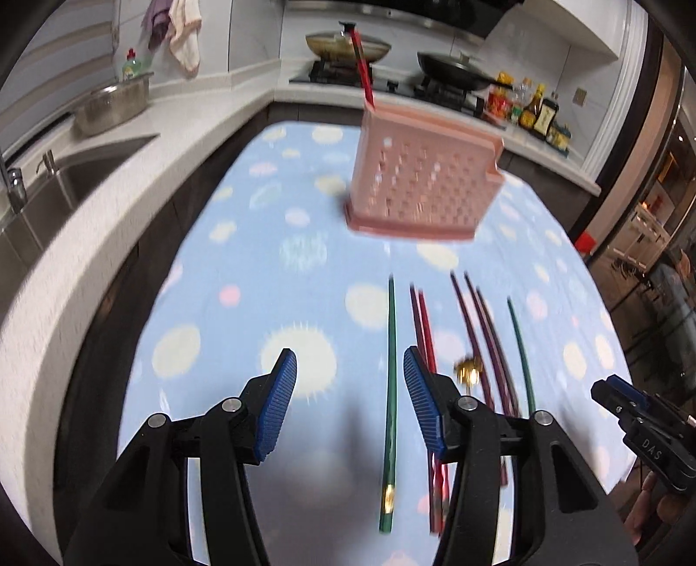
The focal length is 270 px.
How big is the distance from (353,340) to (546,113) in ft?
4.306

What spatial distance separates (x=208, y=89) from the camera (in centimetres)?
55.6

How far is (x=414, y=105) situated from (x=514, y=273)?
0.588m

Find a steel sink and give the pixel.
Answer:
(65,183)

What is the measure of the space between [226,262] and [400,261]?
188mm

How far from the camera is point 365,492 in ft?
0.487

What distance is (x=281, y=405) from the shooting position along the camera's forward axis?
89 mm

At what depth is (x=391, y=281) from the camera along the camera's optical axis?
0.276 metres

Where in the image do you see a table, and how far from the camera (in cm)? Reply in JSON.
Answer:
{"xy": [270, 261], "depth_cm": 26.2}

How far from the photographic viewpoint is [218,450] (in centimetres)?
5.4

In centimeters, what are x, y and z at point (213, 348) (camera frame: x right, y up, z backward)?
(-11.2, -5.5, -19.7)

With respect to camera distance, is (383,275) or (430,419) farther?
(383,275)

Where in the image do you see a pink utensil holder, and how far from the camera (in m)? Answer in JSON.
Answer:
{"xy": [424, 183], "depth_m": 0.266}

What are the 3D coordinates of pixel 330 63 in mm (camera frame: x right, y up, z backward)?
(-67, 814, -749)

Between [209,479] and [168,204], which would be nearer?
[209,479]

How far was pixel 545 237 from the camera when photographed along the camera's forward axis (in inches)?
16.20

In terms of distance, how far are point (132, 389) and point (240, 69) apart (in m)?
0.886

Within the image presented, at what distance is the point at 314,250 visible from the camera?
284 mm

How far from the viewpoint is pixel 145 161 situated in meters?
0.269

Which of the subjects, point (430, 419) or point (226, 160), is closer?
point (430, 419)
